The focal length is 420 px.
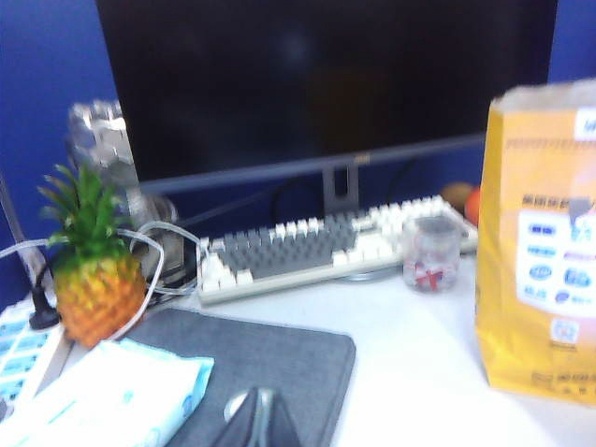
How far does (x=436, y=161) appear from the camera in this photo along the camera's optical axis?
2.589 ft

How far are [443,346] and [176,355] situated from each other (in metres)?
0.298

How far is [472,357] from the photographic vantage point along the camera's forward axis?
1.498 feet

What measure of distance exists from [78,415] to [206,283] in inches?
10.56

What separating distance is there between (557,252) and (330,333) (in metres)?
0.246

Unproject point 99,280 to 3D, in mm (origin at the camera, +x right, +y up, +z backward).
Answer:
(-230, -66, -499)

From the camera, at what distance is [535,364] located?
39.0cm

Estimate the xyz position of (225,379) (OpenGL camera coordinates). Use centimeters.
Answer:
(-7.3, -15.7, -43.1)

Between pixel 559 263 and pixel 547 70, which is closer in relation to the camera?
pixel 559 263

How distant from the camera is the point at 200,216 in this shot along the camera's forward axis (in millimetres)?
647

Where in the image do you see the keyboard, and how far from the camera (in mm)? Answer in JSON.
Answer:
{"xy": [317, 245], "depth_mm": 652}

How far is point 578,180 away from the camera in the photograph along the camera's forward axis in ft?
1.028

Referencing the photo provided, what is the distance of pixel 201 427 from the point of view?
14.85 inches

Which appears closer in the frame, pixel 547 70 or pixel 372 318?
pixel 372 318

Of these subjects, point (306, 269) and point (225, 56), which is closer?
point (225, 56)

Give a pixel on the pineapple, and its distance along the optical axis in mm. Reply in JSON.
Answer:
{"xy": [94, 271], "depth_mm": 498}

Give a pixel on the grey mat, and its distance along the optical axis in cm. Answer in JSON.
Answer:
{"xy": [257, 359], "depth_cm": 45.5}

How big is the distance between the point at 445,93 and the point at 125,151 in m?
0.452

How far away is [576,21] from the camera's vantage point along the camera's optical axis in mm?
739

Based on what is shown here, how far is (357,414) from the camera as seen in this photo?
15.84 inches
